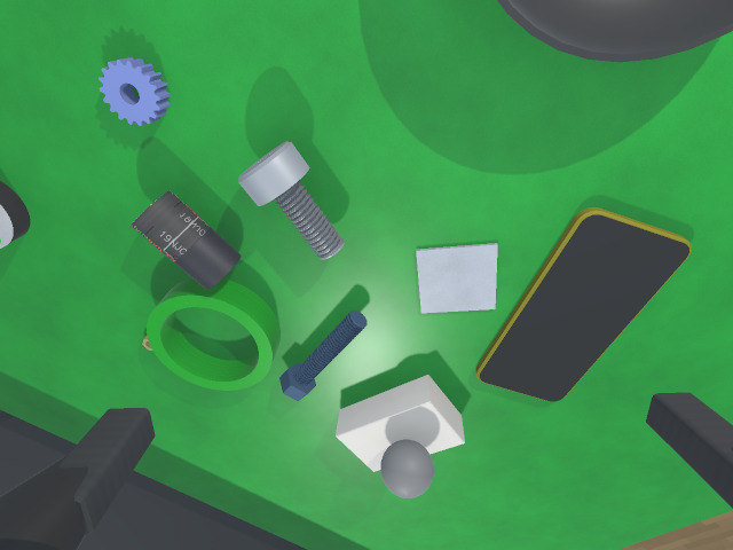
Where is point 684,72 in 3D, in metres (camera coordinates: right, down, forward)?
(0.163, -0.103, 0.208)

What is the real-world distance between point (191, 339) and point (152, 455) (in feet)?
0.63

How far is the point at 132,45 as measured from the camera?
0.22 metres

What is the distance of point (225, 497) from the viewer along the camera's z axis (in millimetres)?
478

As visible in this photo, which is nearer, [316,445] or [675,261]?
[675,261]

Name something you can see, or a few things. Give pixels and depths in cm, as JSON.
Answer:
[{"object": "phone", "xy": [581, 303], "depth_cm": 27.9}, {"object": "gear", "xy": [125, 94], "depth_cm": 23.1}, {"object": "tile", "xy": [457, 277], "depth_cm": 28.4}, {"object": "battery", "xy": [187, 240], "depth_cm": 25.5}, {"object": "ball", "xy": [407, 469], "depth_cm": 30.8}, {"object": "bolt", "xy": [293, 201], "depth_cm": 23.7}]

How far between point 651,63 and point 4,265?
17.77 inches

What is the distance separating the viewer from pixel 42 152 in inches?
10.35

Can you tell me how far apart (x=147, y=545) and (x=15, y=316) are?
34.8cm

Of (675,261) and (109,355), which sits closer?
(675,261)

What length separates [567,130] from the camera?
0.23 metres

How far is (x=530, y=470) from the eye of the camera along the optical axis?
1.307 feet

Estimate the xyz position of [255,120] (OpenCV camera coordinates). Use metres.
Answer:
(-0.065, -0.091, 0.240)

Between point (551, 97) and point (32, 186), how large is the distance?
333 millimetres

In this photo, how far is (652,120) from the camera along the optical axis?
0.727 feet

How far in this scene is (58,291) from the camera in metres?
0.33

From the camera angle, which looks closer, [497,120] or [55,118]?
[497,120]

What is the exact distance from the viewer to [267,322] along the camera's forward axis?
0.31m
